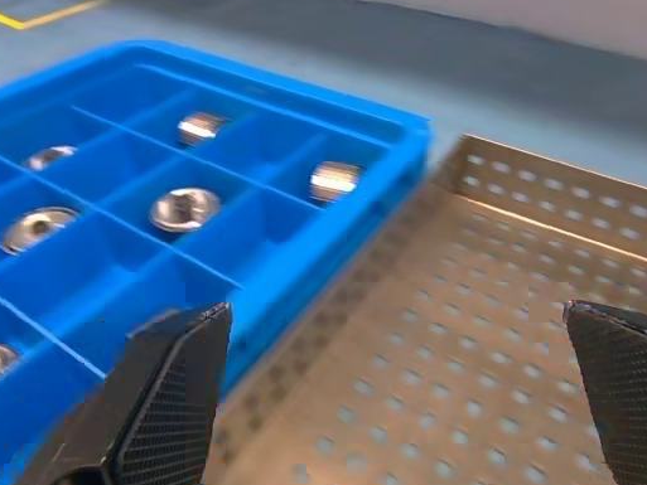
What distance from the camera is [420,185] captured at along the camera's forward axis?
11.06 inches

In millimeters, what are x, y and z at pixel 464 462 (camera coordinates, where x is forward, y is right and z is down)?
(197, 57, 90)

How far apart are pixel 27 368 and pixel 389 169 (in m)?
0.182

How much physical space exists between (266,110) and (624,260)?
0.747 ft

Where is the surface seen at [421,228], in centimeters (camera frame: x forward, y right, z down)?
(29.7, 5.9, -0.8)

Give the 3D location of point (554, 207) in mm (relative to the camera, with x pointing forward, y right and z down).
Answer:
(290, 136, -21)

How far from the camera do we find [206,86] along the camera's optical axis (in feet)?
1.095

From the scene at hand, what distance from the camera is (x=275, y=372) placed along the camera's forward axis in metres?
0.197

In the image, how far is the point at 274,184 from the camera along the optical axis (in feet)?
0.906

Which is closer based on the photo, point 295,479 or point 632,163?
point 295,479

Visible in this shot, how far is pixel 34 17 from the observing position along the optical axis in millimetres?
617

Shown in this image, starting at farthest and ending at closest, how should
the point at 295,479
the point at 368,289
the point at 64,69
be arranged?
the point at 64,69, the point at 368,289, the point at 295,479

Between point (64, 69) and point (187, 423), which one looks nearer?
point (187, 423)

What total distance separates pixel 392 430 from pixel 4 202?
0.224 m

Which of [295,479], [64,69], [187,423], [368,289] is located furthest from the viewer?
[64,69]

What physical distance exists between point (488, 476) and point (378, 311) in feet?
0.305

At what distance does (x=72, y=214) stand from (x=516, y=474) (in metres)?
0.242

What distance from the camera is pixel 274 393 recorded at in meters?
0.203

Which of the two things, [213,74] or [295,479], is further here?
[213,74]

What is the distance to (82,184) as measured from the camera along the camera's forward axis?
29.1 cm

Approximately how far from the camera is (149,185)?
0.272 m

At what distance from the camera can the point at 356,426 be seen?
20.9 cm

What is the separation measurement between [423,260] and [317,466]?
0.430ft
